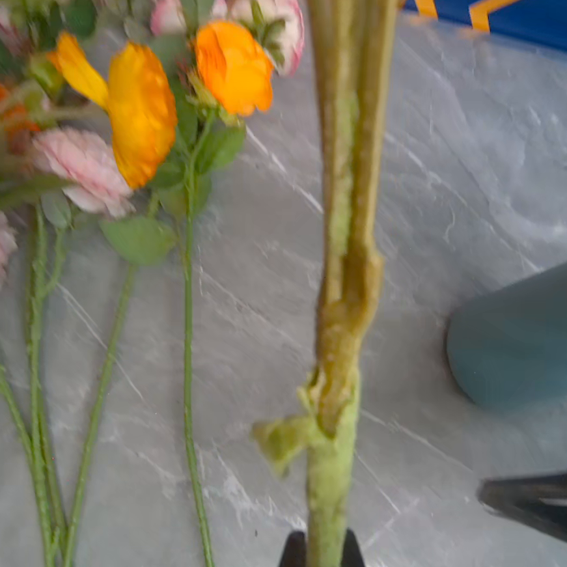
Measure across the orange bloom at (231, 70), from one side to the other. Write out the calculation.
Physical size ≈ 5.5 cm
Opposite edges: (208, 90), (260, 47)
Size in the image = √((260 − 208)² + (90 − 47)²) = 67 px
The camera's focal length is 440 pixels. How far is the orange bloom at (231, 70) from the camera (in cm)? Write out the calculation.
Depth = focal length × physical size ÷ size in the image = 440 × 5.5 ÷ 67 = 36.1 cm
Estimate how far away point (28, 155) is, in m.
0.284
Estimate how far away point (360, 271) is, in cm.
6.3
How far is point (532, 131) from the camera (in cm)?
54.3
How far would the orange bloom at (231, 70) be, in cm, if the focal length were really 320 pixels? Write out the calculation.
Depth = focal length × physical size ÷ size in the image = 320 × 5.5 ÷ 67 = 26.3 cm
